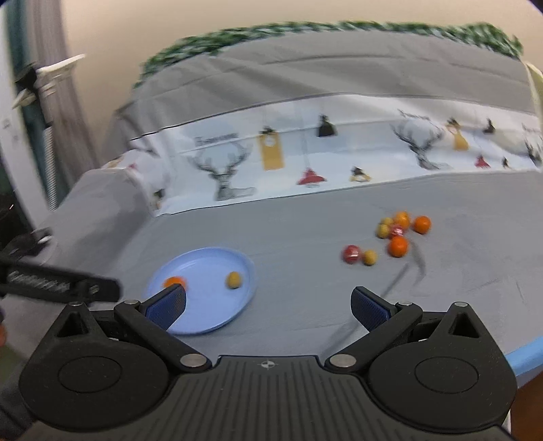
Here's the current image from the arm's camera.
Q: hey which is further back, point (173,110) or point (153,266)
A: point (173,110)
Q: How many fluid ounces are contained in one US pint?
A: 16 US fluid ounces
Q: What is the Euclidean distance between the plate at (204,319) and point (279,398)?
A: 361 millimeters
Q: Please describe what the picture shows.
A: Black gripper jaws are positioned above a grey surface holding a dish and several small, round, colourful objects, with a festive reindeer-patterned band and a green garland behind them.
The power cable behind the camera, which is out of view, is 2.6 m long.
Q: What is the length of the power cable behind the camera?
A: The power cable is 2.6 m long.
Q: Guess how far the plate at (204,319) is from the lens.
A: 373 millimeters
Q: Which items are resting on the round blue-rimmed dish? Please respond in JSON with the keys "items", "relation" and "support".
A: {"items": ["orange round object", "yellow round object"], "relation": "on", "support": "round blue-rimmed dish"}
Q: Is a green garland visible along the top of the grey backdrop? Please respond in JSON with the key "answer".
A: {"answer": "yes"}
